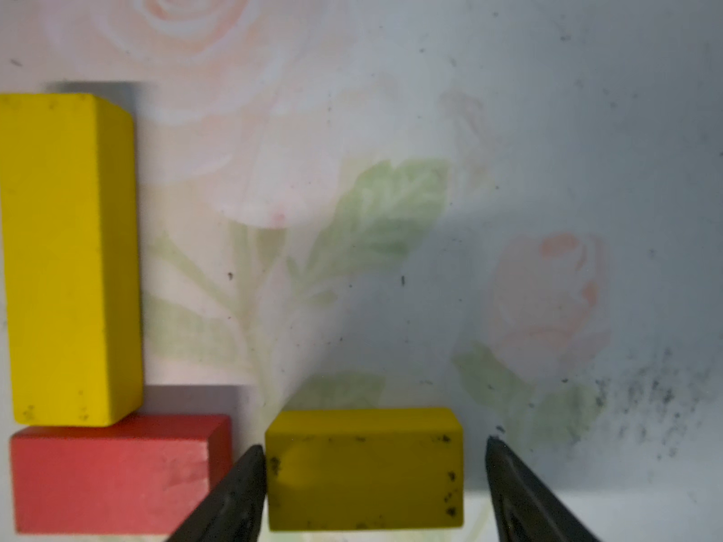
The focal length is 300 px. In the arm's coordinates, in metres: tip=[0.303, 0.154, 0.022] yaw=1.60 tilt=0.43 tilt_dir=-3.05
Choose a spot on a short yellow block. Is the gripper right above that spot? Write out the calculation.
Short yellow block: at (365, 469)
Going straight down, the gripper lands at: (367, 451)
Error right in the picture ≈ -0.001 m
Error up in the picture ≈ -0.001 m
Picture right, in the arm's axes = (cos(yaw), sin(yaw)) = (cos(1.60), sin(1.60)) = (-0.029, 1.000)
Picture up, in the arm's axes = (-sin(yaw), cos(yaw)) = (-1.000, -0.029)
Move = error right * picture right + error up * picture up = -0.001 * (-0.029, 1.000) + (-0.001) * (-1.000, -0.029) = (0.001, -0.001) m
Goal = tip + move = (0.303, 0.154) + (0.001, -0.001) = (0.304, 0.153) m
Distance to move = sqrt(0.001^2 + (-0.001)^2) = 0.001 m
Lined up (within 0.02 m)? 0.001 < 0.02, so yes
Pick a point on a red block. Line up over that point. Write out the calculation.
Red block: at (115, 474)
Going straight down, the gripper lands at: (367, 451)
Error right in the picture ≈ -0.077 m
Error up in the picture ≈ -0.006 m
Picture right, in the arm's axes = (cos(yaw), sin(yaw)) = (cos(1.60), sin(1.60)) = (-0.029, 1.000)
Picture up, in the arm's axes = (-sin(yaw), cos(yaw)) = (-1.000, -0.029)
Move = error right * picture right + error up * picture up = -0.077 * (-0.029, 1.000) + (-0.006) * (-1.000, -0.029) = (0.008, -0.077) m
Goal = tip + move = (0.303, 0.154) + (0.008, -0.077) = (0.311, 0.077) m
Distance to move = sqrt(0.008^2 + (-0.077)^2) = 0.077 m
Lined up already (within 0.02 m)? 0.077 >= 0.02, so no
